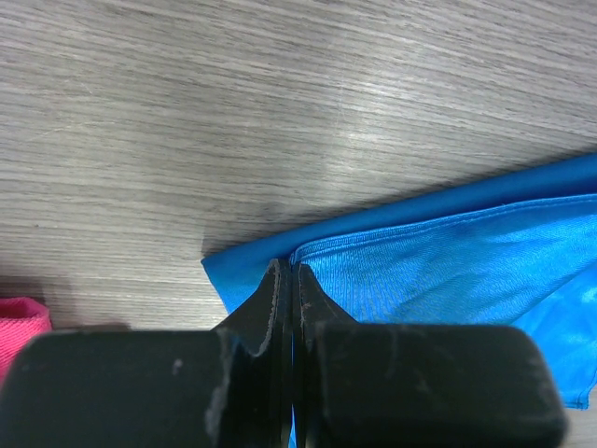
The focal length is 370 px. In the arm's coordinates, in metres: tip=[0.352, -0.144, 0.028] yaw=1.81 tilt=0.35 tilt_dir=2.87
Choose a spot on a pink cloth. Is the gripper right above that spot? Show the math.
Pink cloth: pixel (23, 316)
Going straight down, the gripper lands at: (286, 251)
Error right in the image ≈ -0.106 m
Error up in the image ≈ -0.011 m
Image right, in the arm's axes = (cos(yaw), sin(yaw)) = (cos(1.81), sin(1.81)) = (-0.237, 0.972)
Image up, in the arm's axes = (-sin(yaw), cos(yaw)) = (-0.972, -0.237)
Move = error right × image right + error up × image up = -0.106 × (-0.237, 0.972) + (-0.011) × (-0.972, -0.237) = (0.036, -0.100) m
New position = tip + move = (0.352, -0.144) + (0.036, -0.100) = (0.388, -0.244) m
Distance to move = √(0.036² + (-0.100)²) = 0.106 m
Lined up (within 0.02 m)? 0.106 ≥ 0.02, so no
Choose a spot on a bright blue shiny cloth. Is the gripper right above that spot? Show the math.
Bright blue shiny cloth: pixel (498, 249)
Going straight down, the gripper lands at: (286, 251)
Error right in the image ≈ 0.108 m
Error up in the image ≈ -0.012 m
Image right, in the arm's axes = (cos(yaw), sin(yaw)) = (cos(1.81), sin(1.81)) = (-0.237, 0.972)
Image up, in the arm's axes = (-sin(yaw), cos(yaw)) = (-0.972, -0.237)
Move = error right × image right + error up × image up = 0.108 × (-0.237, 0.972) + (-0.012) × (-0.972, -0.237) = (-0.014, 0.108) m
New position = tip + move = (0.352, -0.144) + (-0.014, 0.108) = (0.338, -0.036) m
Distance to move = √((-0.014)² + 0.108²) = 0.109 m
Lined up (within 0.02 m)? 0.109 ≥ 0.02, so no
